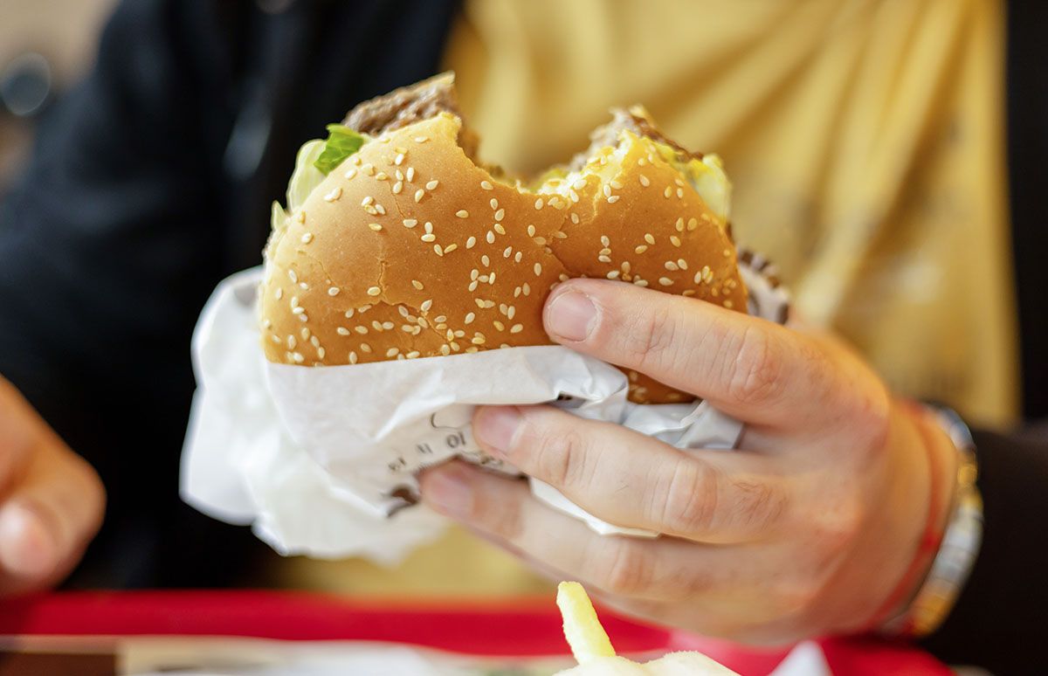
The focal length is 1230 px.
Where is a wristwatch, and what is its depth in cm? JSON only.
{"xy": [953, 541], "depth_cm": 35.0}
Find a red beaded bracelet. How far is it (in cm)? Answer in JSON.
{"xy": [926, 539], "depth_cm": 34.2}
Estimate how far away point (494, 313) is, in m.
0.29
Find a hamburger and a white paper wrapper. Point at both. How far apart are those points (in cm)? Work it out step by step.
Hamburger: at (477, 237), depth ≈ 28.4 cm
White paper wrapper: at (387, 426), depth ≈ 30.9 cm
Difference across the image ≈ 5.1 cm
Depth difference = 30.9 − 28.4 = 2.5 cm
Distance = √(difference across the image² + depth difference²) = √(5.1² + 2.5²) = 5.7 cm
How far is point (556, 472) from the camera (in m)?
0.30
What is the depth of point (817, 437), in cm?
30.8
